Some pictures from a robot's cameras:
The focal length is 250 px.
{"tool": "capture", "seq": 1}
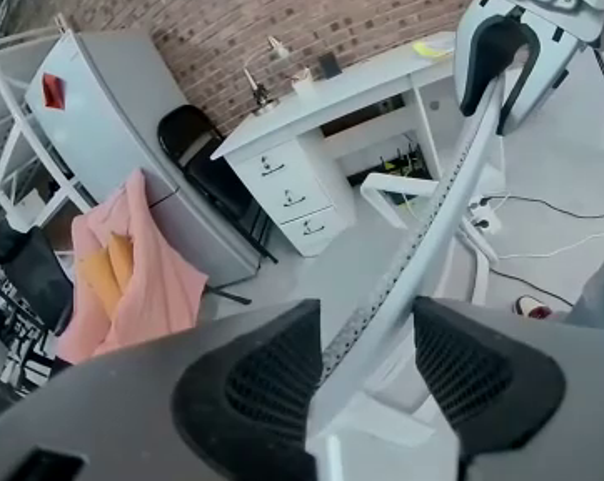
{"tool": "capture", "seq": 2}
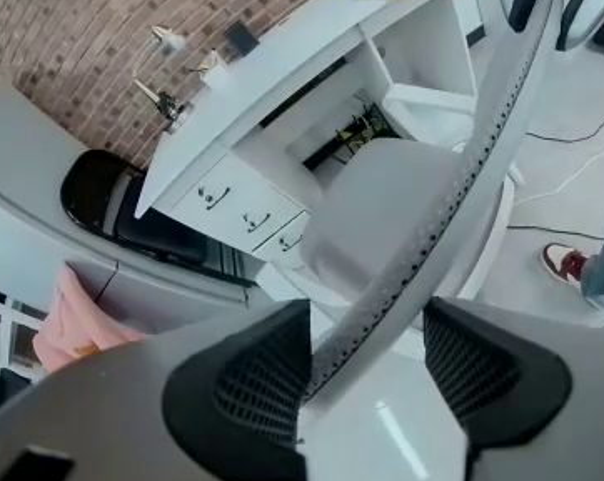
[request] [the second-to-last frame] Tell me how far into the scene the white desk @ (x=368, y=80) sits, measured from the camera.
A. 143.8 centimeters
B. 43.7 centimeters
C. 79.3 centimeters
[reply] C
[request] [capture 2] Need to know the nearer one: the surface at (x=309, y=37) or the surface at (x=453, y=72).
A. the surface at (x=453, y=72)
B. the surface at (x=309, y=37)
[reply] B
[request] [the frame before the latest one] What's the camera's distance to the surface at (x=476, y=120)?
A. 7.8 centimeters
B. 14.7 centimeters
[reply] B
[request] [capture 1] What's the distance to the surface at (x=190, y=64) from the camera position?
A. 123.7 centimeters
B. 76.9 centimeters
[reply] A
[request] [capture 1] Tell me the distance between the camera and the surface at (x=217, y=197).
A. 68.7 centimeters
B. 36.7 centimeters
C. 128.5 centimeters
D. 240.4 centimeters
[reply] C
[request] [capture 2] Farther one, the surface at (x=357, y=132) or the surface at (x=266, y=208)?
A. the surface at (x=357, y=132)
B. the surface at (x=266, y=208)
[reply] A
